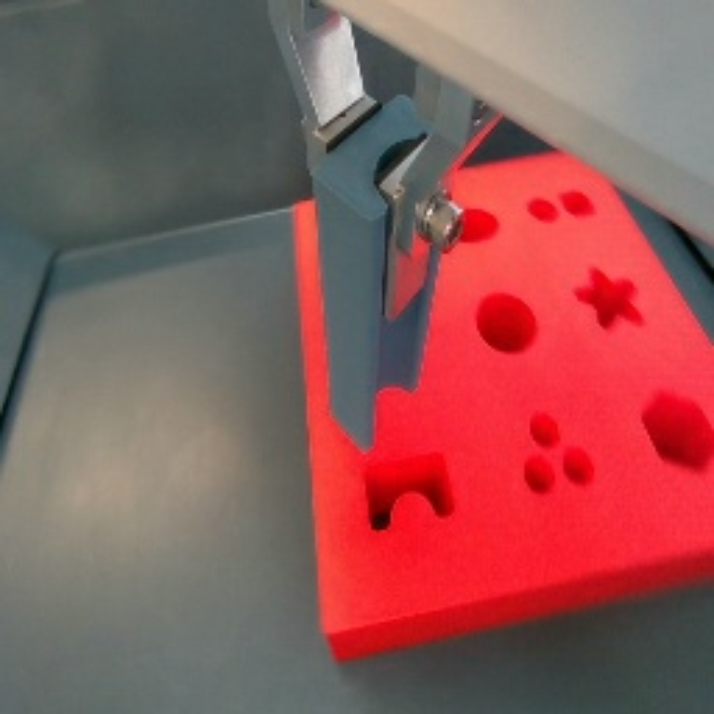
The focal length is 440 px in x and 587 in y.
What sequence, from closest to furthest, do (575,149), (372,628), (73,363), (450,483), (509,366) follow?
1. (575,149)
2. (372,628)
3. (450,483)
4. (509,366)
5. (73,363)

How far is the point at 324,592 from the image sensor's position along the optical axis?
0.646ft

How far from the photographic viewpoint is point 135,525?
269 millimetres

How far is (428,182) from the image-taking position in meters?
0.111

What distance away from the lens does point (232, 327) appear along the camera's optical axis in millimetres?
340

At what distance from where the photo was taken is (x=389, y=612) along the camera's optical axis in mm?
191

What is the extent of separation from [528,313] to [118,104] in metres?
0.327

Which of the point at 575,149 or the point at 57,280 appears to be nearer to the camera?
the point at 575,149

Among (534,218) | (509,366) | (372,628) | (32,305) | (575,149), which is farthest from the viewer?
(32,305)

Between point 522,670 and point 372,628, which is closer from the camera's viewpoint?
point 372,628

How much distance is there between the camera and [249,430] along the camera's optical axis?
296 millimetres

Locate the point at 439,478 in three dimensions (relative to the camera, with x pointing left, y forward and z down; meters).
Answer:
(-0.048, 0.233, 0.049)

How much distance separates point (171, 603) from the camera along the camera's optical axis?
9.68 inches

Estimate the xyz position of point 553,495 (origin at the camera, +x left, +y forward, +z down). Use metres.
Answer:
(-0.099, 0.210, 0.050)

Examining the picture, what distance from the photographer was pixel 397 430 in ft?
0.762

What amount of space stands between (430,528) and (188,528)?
0.496 feet

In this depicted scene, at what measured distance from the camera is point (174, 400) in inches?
12.27

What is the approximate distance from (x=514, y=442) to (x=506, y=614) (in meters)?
0.064

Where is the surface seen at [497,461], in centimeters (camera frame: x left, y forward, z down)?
(-7.5, 22.0, 4.0)

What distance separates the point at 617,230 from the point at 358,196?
251 mm

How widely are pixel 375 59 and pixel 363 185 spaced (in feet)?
0.907

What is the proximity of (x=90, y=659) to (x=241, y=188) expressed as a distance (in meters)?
0.287

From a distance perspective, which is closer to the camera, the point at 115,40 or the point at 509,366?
the point at 509,366
